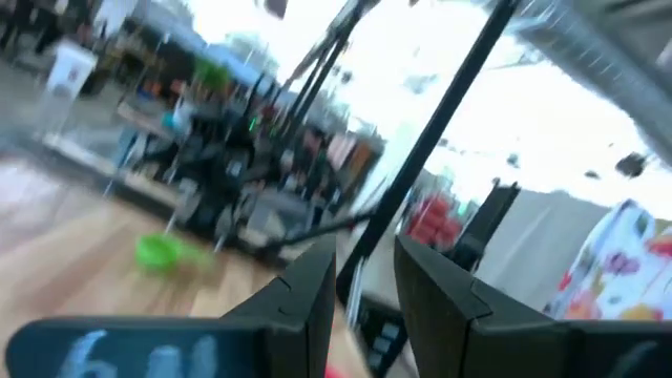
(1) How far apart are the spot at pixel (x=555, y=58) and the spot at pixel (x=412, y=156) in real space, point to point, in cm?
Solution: 225.7 centimetres
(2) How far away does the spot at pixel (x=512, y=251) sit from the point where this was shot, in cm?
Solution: 183.2 centimetres
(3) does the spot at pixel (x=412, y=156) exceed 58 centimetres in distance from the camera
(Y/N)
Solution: Y
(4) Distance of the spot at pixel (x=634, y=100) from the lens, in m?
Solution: 2.409 metres
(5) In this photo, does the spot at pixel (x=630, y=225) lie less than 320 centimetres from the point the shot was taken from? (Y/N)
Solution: Y
